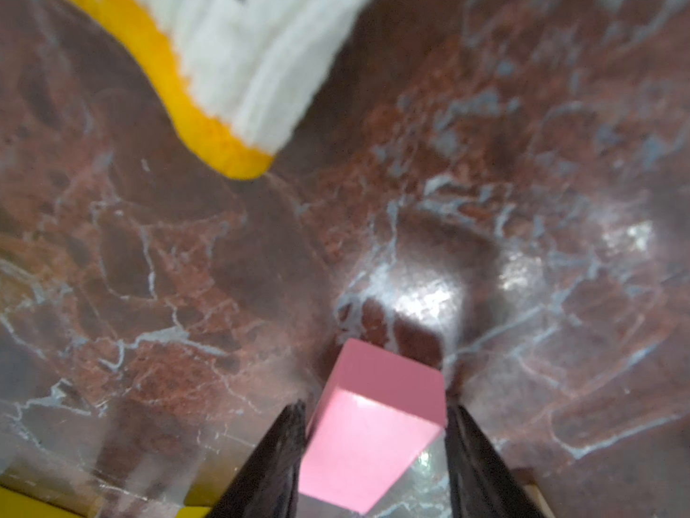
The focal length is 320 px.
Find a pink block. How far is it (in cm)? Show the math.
Location: (377, 420)
Edges: (316, 411), (422, 451)
Apparent size = √((422 - 316)² + (451 - 411)²) = 113 px
Actual size ≈ 3.0 cm
Distance from the camera = focal length × actual size / apparent size = 320 × 3.0 / 113 = 8.5 cm
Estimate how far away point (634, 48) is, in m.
0.048
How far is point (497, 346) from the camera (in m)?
0.082
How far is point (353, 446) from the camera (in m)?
0.088
